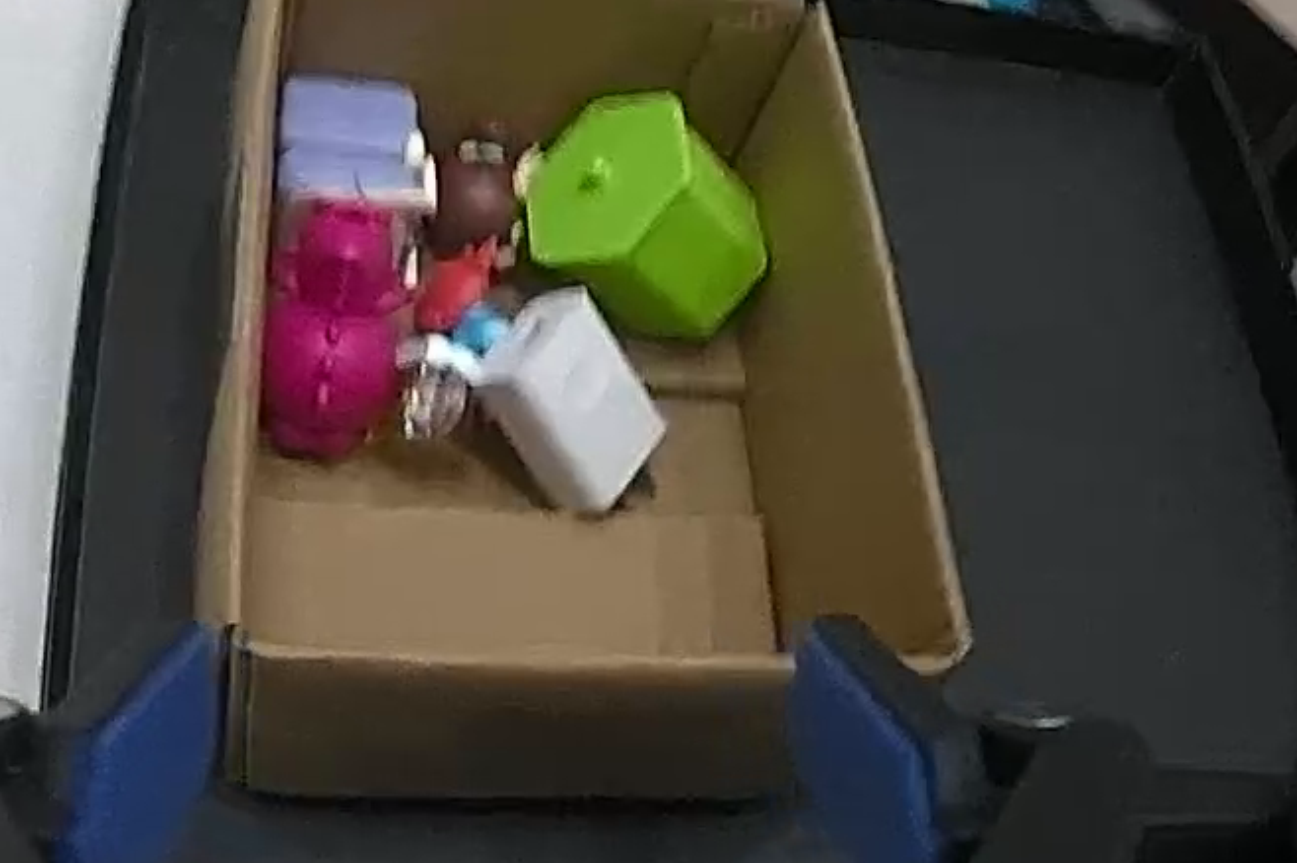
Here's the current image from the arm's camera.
Operator: Suppose the picture is mirrored left-to-right. Is the green block at (639,213) then to the right or left of the red toy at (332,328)? Return JSON.
Robot: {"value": "left"}
Operator: Would the green block at (639,213) have to shift right in the image to move horizontally toward the red toy? Return JSON.
Robot: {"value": "no"}
